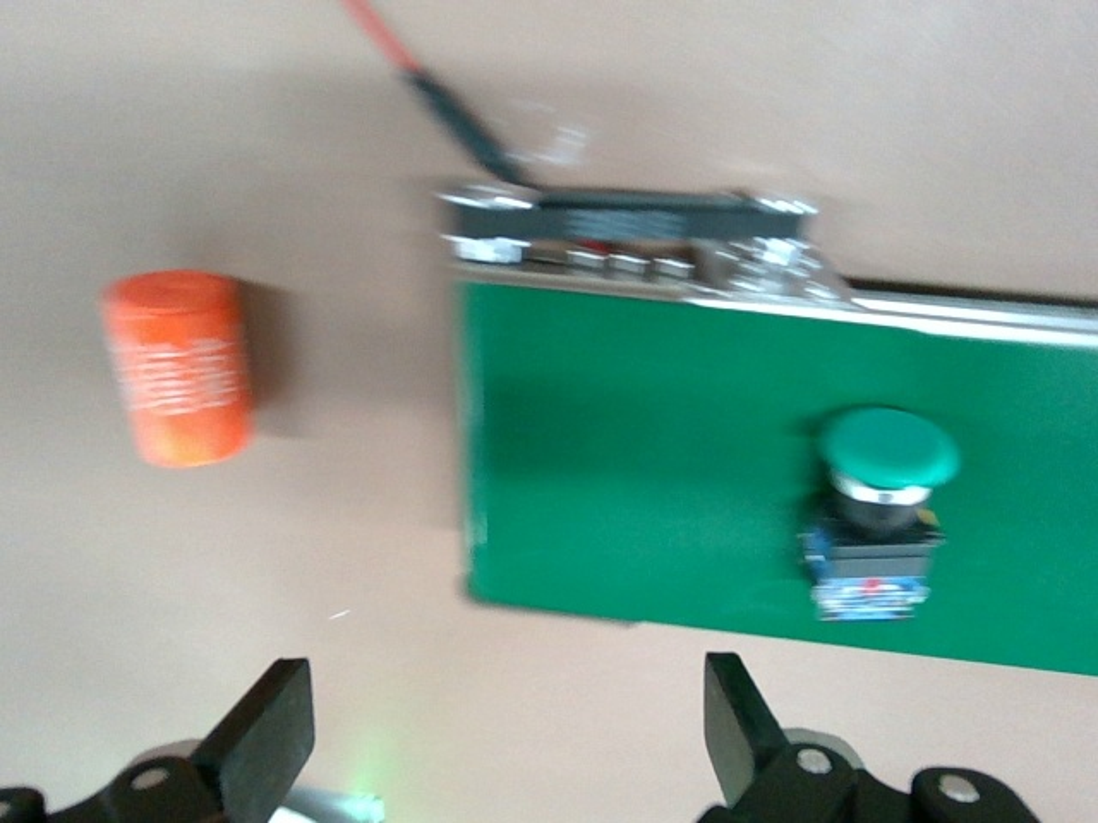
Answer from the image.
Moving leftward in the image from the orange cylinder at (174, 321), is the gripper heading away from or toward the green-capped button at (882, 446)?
Away from.
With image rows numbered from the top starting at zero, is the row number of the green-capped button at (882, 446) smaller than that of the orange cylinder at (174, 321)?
No.
